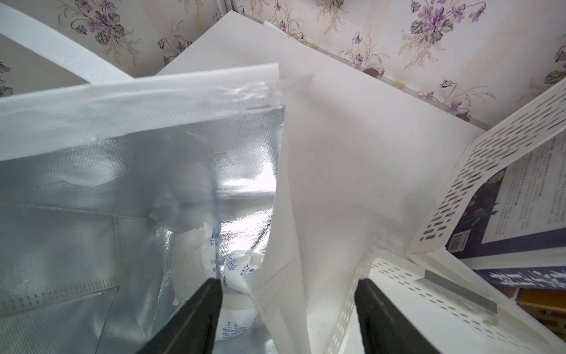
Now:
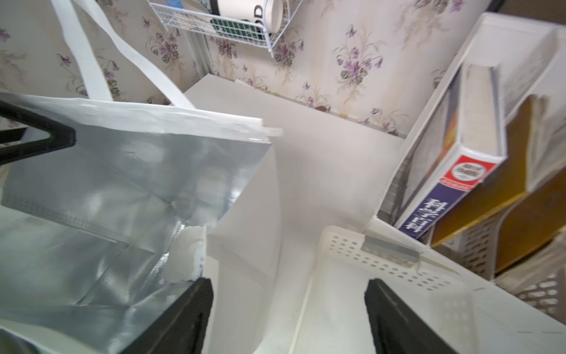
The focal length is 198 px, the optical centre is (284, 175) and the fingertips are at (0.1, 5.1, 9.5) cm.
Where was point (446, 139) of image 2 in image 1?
out of view
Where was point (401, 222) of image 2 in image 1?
[483, 265]
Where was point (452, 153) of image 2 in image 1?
out of view
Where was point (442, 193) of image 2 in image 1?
out of view
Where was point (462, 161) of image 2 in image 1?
out of view
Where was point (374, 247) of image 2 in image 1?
[437, 287]
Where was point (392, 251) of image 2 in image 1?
[462, 298]
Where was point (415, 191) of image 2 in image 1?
[523, 235]
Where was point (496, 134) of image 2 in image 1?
out of view
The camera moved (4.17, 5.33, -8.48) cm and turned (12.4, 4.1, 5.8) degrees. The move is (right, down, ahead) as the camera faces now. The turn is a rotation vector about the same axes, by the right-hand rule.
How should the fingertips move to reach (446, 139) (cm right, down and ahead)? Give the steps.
Match in image 1: out of view, so can't triangulate
Depth ≈ 22.5 cm
Right of the camera ≈ 18.4 cm
Down from the camera ≈ -3.8 cm
From the fingertips = (right, down, depth) - fingertips = (18.4, -3.8, 22.5) - (0.1, 5.1, 9.5) = (18.3, -8.9, 13.0) cm
Is that point where the fingertips would close? no
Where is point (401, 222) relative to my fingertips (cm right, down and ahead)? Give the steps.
Match in image 1: (483, 265)
Lens distortion: small
Without the rotation = (483, 265) rotated by (-12.4, -4.1, -5.8) degrees = (487, 292)
Shift in x = 487 - 401 = 86 px
Pixels from centre = 487 - 284 = 203 px
Depth = (focal length * move right - pixels from centre * move ahead) / shift = (198 * 4.17 - 203 * (-8.48)) / 86 = (825.66 - (-1721.44)) / 86 = 2547.1 / 86 = 29.6 cm
Right of the camera ≈ 17.3 cm
Down from the camera ≈ 6.5 cm
From the fingertips = (right, down, depth) - fingertips = (17.3, 6.5, 29.6) - (0.1, 5.1, 9.5) = (17.2, 1.4, 20.1) cm
Is that point where the fingertips would close? no
